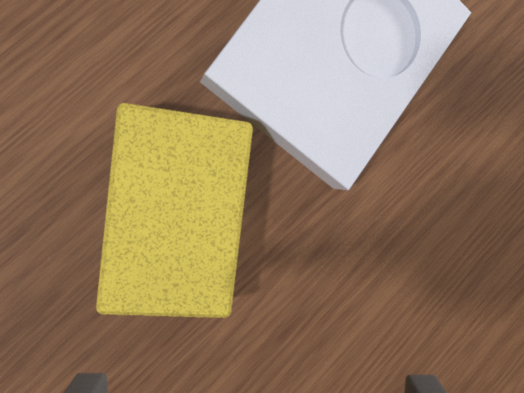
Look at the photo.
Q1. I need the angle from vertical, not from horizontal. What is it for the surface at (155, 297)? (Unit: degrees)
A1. 90

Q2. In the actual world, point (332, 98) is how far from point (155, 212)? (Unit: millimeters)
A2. 102

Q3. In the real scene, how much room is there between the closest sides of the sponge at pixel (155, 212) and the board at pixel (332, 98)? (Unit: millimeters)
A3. 6

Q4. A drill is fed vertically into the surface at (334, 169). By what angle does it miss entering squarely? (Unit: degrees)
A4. 0

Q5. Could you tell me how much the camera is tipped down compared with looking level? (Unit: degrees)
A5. 75

